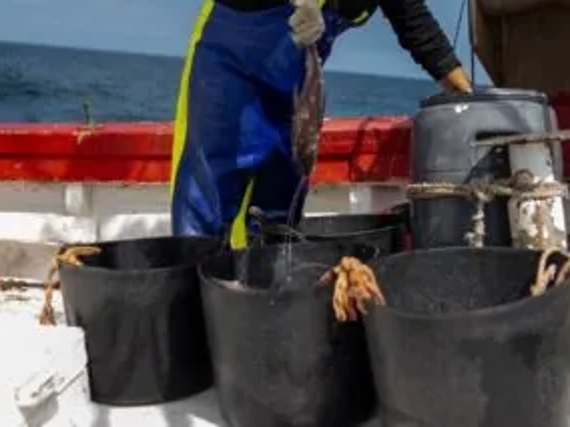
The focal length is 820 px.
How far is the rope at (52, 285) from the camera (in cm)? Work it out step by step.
Endpoints: (89, 244), (40, 324)
True span ≈ 27.2 cm
Span in the image = √((89 - 40)² + (324 - 244)²) = 94 px
Depth = focal length × true span / span in the image = 820 × 27.2 / 94 = 237.3 cm
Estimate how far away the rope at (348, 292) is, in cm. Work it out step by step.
Endpoints: (339, 260), (365, 313)
True span ≈ 13.8 cm
Span in the image = √((365 - 339)² + (313 - 260)²) = 59 px
Depth = focal length × true span / span in the image = 820 × 13.8 / 59 = 191.8 cm
